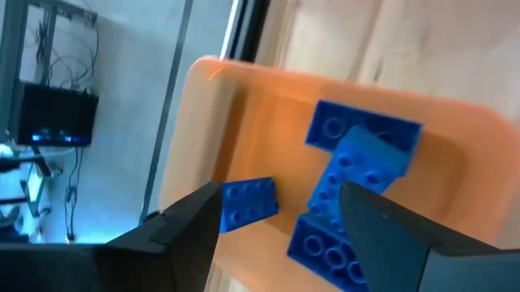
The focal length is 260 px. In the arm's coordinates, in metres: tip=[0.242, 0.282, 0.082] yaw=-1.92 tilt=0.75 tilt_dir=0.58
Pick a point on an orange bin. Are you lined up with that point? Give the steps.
Orange bin: at (236, 122)
Spot straight below the gripper: (357, 182)
Gap right in the picture ≈ -0.101 m
Gap up in the picture ≈ 0.053 m
Picture right, in the arm's axes = (cos(yaw), sin(yaw)) = (cos(-1.92), sin(-1.92)) = (-0.342, -0.940)
Picture up, in the arm's axes = (-sin(yaw), cos(yaw)) = (0.940, -0.342)
Move = gap right × picture right + gap up × picture up = -0.101 × (-0.342, -0.940) + 0.053 × (0.940, -0.342) = (0.084, 0.077) m
Target = tip + move = (0.242, 0.282) + (0.084, 0.077) = (0.326, 0.359) m
Length of the move = √(0.084² + 0.077²) = 0.114 m
Lined up (within 0.02 m)? 0.114 ≥ 0.02, so no
